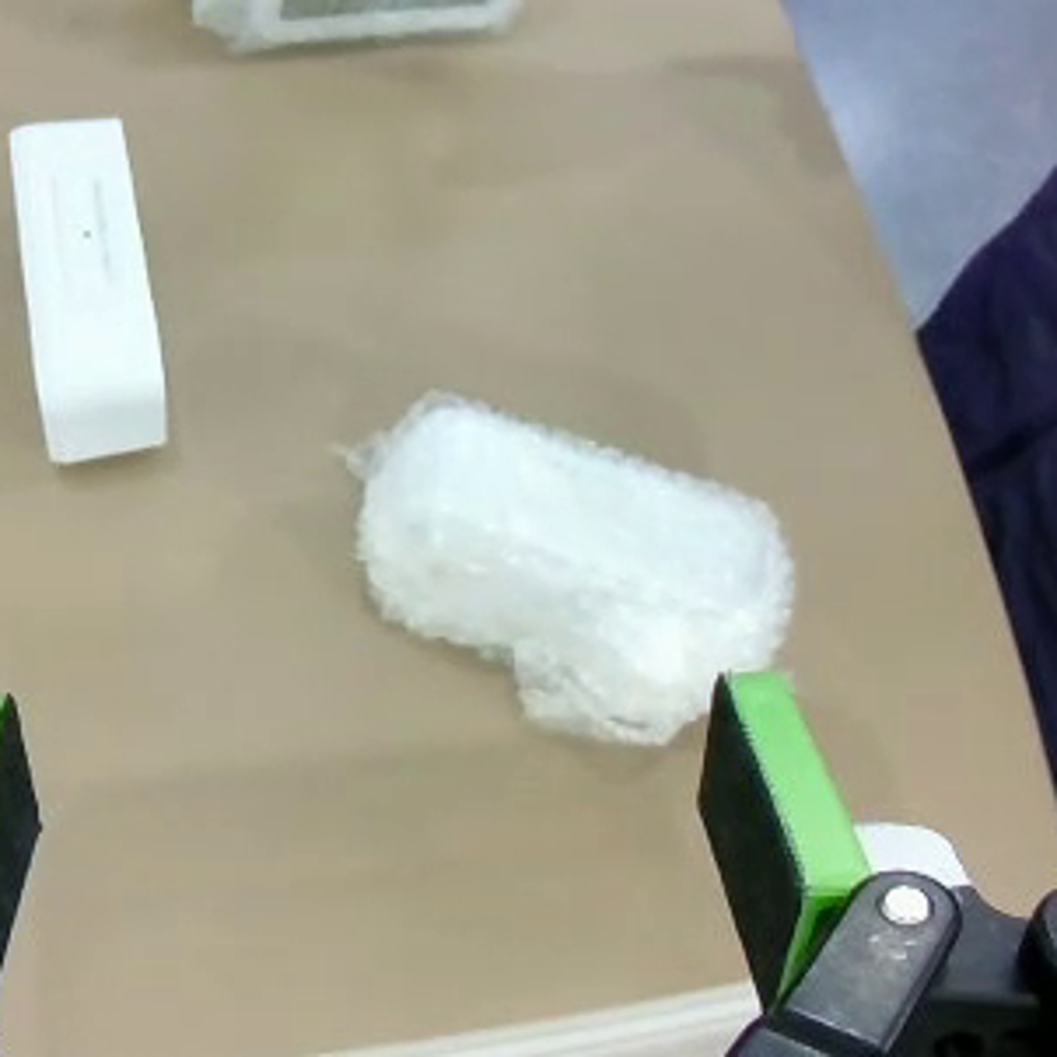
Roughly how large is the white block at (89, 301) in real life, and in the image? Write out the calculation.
True span ≈ 13.7 cm
Edge pixels: (66, 124), (109, 453)
Span in the image = sqrt((109 - 66)^2 + (453 - 124)^2) = 332 px
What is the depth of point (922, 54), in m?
1.972
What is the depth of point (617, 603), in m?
0.421
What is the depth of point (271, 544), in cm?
50.6
